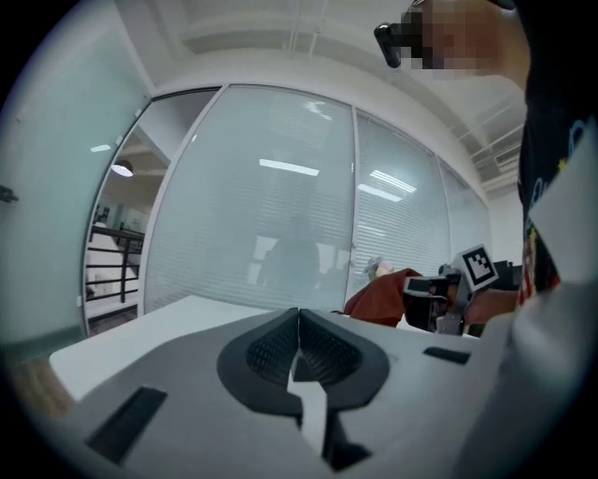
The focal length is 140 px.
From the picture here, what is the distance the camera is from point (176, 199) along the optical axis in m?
0.620

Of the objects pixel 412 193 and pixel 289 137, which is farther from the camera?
pixel 412 193

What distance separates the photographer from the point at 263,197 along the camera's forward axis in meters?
0.704

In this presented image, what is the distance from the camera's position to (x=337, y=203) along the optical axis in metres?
0.764

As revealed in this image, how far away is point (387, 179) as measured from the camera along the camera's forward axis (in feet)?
2.805

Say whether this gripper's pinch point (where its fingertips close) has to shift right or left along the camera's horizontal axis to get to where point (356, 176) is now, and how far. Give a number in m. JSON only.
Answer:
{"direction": "right", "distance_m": 0.351}

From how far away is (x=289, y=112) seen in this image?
2.609ft

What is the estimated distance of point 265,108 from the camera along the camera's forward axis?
77.1 centimetres

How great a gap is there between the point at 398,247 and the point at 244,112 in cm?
137.7

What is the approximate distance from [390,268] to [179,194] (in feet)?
3.733

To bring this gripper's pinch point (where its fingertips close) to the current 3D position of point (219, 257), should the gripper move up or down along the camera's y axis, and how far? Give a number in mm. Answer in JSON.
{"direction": "down", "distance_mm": 41}

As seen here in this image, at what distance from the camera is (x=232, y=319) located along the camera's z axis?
449 millimetres

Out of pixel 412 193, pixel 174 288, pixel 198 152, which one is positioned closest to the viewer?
pixel 174 288

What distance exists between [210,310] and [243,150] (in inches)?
33.04

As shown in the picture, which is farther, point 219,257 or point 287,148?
point 287,148

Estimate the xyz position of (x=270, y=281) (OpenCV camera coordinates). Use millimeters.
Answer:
(-138, 208, 667)

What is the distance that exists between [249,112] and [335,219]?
0.931 m

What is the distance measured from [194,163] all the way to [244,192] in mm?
380

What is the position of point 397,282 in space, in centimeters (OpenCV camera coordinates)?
(16.6, 7.3, 20.3)

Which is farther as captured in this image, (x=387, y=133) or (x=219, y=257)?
(x=387, y=133)

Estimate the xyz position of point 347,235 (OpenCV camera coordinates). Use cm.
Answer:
(26.6, -1.9, 75.0)

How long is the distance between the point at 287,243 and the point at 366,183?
2.057 ft

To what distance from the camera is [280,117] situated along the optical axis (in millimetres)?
780

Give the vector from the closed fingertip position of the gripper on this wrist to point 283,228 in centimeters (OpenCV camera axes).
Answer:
(-8.4, -10.3, 59.4)

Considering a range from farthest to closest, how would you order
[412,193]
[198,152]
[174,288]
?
[412,193]
[198,152]
[174,288]

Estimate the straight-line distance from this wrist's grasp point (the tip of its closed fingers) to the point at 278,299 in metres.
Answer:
0.616

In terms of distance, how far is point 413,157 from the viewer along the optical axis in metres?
0.953
